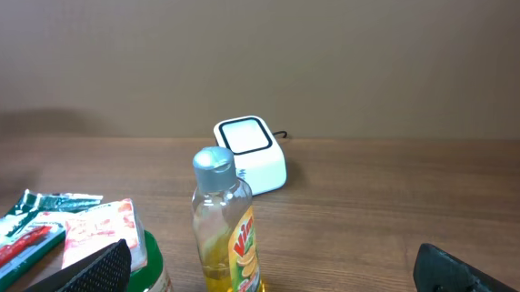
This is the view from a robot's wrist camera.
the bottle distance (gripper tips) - 140 mm
